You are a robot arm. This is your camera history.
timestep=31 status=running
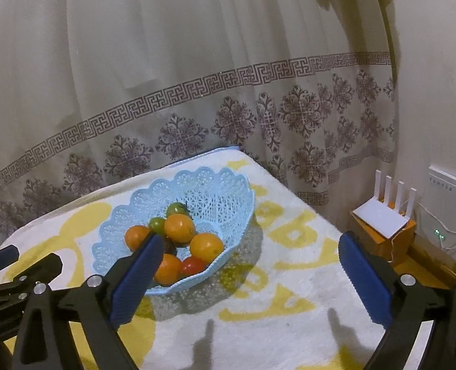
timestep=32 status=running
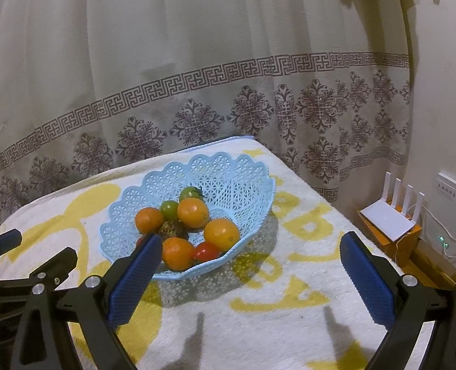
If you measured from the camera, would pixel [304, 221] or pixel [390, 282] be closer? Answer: pixel [390, 282]
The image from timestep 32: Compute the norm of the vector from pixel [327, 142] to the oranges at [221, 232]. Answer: 470 mm
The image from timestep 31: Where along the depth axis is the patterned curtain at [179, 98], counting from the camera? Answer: 524 mm
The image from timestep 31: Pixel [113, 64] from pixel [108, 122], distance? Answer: 145 mm
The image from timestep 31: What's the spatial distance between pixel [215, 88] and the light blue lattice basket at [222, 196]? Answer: 351 mm
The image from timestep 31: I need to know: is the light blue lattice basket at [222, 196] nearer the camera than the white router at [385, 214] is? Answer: yes
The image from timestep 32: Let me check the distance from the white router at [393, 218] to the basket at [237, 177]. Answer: 802 mm
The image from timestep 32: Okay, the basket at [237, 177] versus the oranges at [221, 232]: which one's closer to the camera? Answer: the oranges
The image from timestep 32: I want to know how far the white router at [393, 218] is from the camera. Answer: 730 mm
